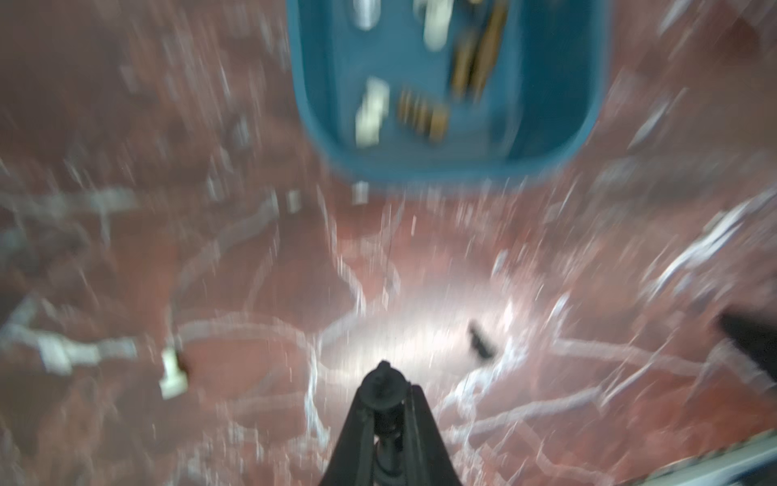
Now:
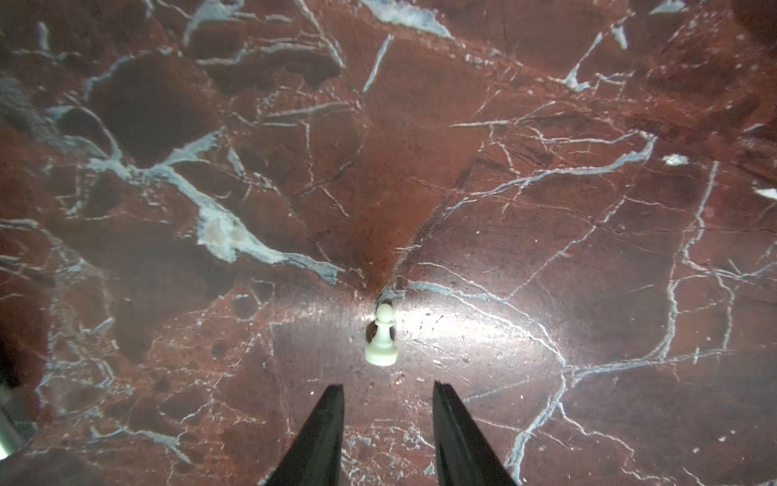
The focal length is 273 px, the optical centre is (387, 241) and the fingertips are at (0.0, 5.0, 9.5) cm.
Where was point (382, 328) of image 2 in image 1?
[167, 364]
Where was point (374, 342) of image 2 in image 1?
[164, 375]
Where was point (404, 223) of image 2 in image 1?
[160, 296]
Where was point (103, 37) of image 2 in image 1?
out of view
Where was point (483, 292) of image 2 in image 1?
[227, 313]
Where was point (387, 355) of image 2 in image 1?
[179, 382]
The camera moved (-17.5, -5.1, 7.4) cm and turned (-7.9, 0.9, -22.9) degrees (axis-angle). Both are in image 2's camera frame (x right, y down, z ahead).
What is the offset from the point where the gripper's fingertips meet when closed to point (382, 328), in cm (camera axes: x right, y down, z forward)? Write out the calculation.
Match in image 1: (167, 364)
Lens distortion: small
Without the rotation = (167, 364) rotated by (7.9, -0.9, 22.9) degrees = (143, 231)
Shift in x = 143 - 382 = -239 px
Pixels from centre = 143 - 387 = -244 px
Depth = (focal length · move right - pixels from centre · move ahead) / shift = (273 · (-17.5) - (-244) · 7.4) / (-239) = (-4777.5 - (-1805.6)) / (-239) = -2971.9 / (-239) = 12.4 cm
Right of the camera ≈ -0.2 cm
Down from the camera ≈ 3.7 cm
Offset = (right, down, depth) - fingertips = (-0.2, 3.7, 12.4) - (0.0, 5.0, 9.5) = (-0.2, -1.3, 2.9) cm
Is that point where the fingertips would close? no
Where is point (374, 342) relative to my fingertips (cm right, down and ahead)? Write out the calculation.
Match in image 1: (164, 375)
Lens distortion: small
Without the rotation = (164, 375) rotated by (7.9, -0.9, 22.9) degrees = (138, 240)
Shift in x = 138 - 374 = -236 px
Pixels from centre = 138 - 387 = -249 px
Depth = (focal length · move right - pixels from centre · move ahead) / shift = (273 · (-17.5) - (-249) · 7.4) / (-236) = (-4777.5 - (-1842.6)) / (-236) = -2934.9 / (-236) = 12.4 cm
Right of the camera ≈ -0.6 cm
Down from the camera ≈ 4.3 cm
Offset = (right, down, depth) - fingertips = (-0.6, 4.3, 12.4) - (0.0, 5.0, 9.5) = (-0.6, -0.7, 2.9) cm
Is that point where the fingertips would close? no
